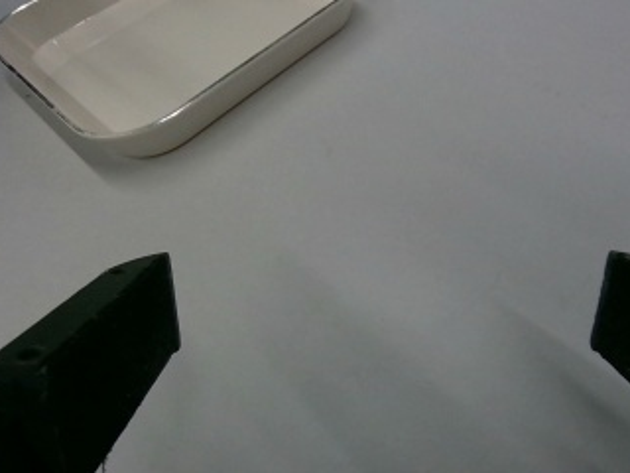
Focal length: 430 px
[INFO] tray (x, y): (164,67)
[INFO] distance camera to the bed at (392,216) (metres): No bed visible.
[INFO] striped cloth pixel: Not in the image.
